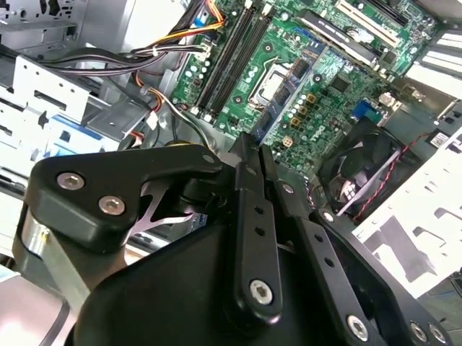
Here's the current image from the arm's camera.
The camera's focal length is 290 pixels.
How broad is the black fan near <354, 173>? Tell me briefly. Best guess: 0.095 m.
